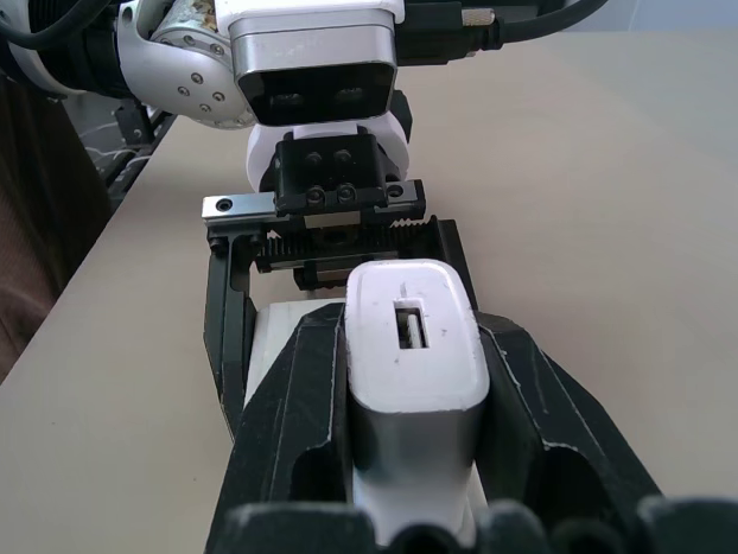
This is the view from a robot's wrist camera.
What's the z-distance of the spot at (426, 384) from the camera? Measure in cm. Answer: 7.2 cm
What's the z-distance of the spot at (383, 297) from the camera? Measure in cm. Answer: 8.7 cm
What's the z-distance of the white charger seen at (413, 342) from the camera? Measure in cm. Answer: 8.0 cm
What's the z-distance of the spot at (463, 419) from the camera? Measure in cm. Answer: 7.0 cm
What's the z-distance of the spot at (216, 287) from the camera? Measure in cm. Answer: 14.9 cm
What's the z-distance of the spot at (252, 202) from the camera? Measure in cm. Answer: 16.1 cm
